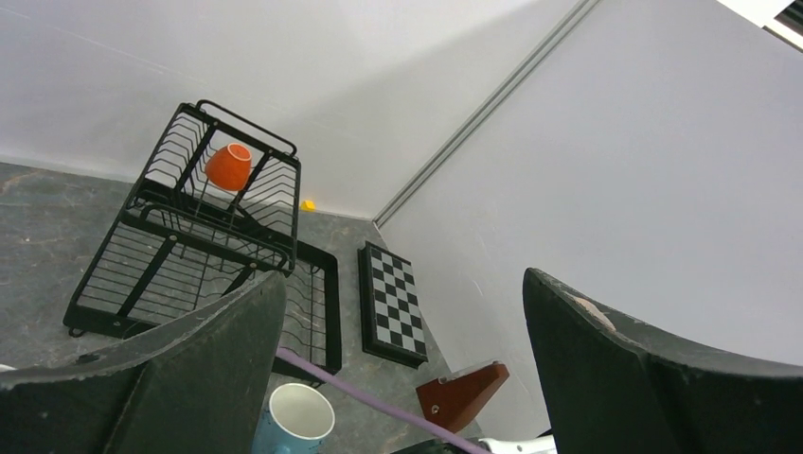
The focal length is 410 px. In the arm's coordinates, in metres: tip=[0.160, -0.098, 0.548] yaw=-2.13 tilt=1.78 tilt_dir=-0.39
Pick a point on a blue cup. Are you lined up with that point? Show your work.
Blue cup: pixel (296, 418)
Going straight down, the gripper lands: below the picture
Offset right in the picture: about 0.133 m
Offset up in the picture: about 0.163 m
Picture right, in the arm's axes = (cos(yaw), sin(yaw)) = (cos(-2.13), sin(-2.13)) = (-0.531, -0.848)
Picture up, in the arm's axes = (-sin(yaw), cos(yaw)) = (0.848, -0.531)
Move = offset right * picture right + offset up * picture up = 0.133 * (-0.531, -0.848) + 0.163 * (0.848, -0.531) = (0.068, -0.199) m
Goal = tip + move = (0.160, -0.098) + (0.068, -0.199) = (0.228, -0.297) m
Distance to move = sqrt(0.068^2 + (-0.199)^2) = 0.210 m
Lined up (within 0.02 m)? 0.210 >= 0.02, so no
